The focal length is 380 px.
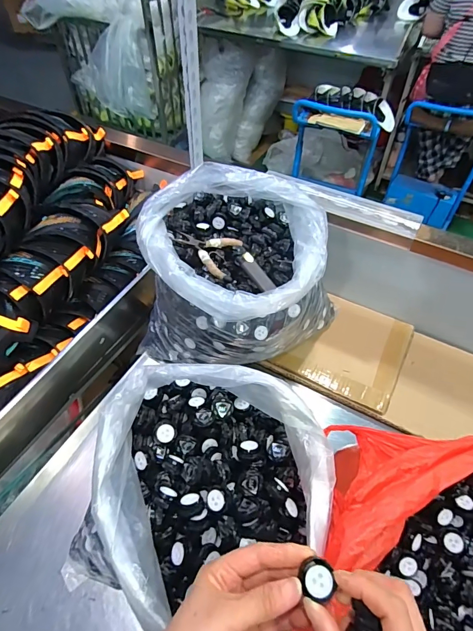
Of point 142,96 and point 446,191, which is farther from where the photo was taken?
point 142,96

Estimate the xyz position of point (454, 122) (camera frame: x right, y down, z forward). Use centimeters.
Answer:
(96.4, -85.3, 167.3)

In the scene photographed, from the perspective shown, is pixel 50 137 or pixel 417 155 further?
pixel 417 155

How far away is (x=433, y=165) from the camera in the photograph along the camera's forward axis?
6.977 ft

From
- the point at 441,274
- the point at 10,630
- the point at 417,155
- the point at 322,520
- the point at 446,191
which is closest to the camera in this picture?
the point at 322,520

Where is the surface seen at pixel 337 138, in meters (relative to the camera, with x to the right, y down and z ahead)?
(0.582, -1.021, 2.181)

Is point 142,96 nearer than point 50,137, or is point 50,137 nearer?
point 50,137

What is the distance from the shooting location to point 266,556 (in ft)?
0.96

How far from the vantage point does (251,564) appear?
0.29 meters

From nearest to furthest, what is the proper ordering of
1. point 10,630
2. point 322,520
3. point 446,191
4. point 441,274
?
point 322,520 → point 10,630 → point 441,274 → point 446,191

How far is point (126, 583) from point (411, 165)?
2458 millimetres

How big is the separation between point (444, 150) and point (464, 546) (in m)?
2.19

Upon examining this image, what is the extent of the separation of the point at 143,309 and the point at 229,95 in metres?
2.07

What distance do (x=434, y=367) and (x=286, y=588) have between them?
529 mm

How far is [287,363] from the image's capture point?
0.67 m

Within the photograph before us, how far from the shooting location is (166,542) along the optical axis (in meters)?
0.39

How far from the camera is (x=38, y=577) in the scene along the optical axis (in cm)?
47.9

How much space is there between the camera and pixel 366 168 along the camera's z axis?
1895 mm

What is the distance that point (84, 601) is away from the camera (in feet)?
1.51

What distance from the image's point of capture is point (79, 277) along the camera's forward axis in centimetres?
59.4

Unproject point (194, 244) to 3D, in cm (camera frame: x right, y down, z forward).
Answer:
(-6.4, -10.9, 57.8)

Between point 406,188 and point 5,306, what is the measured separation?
2102mm

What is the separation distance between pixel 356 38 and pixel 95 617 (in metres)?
2.78
